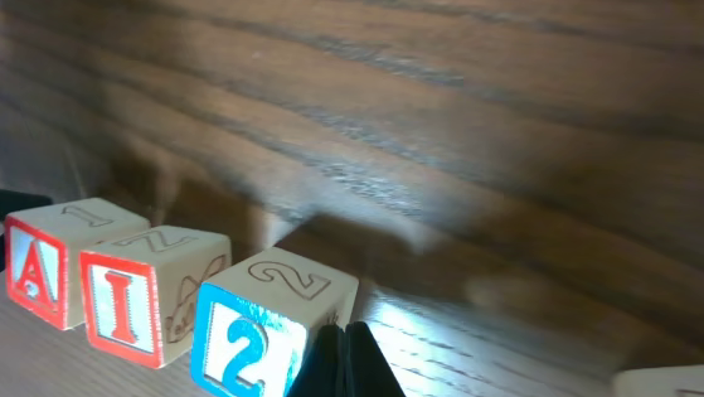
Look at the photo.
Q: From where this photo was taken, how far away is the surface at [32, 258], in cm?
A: Roughly 11.8cm from the viewpoint.
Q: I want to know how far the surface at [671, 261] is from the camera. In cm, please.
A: About 8.4cm.
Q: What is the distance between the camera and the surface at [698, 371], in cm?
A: I'd estimate 8.3cm.
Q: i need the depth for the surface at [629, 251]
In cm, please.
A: The depth is 8.7cm.
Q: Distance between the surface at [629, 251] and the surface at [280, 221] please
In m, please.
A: Straight line: 0.085m.
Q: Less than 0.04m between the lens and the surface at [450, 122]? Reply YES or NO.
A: NO.
